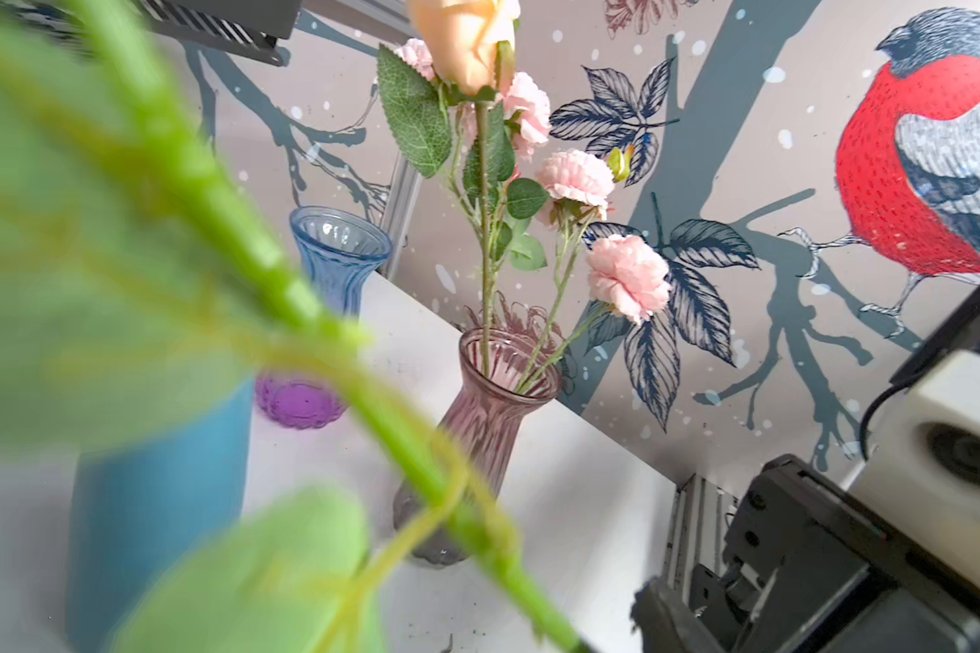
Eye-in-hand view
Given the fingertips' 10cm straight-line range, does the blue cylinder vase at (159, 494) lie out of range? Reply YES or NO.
YES
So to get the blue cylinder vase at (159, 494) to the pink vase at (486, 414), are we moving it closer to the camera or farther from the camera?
farther
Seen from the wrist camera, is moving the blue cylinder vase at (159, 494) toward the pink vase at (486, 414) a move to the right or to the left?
right
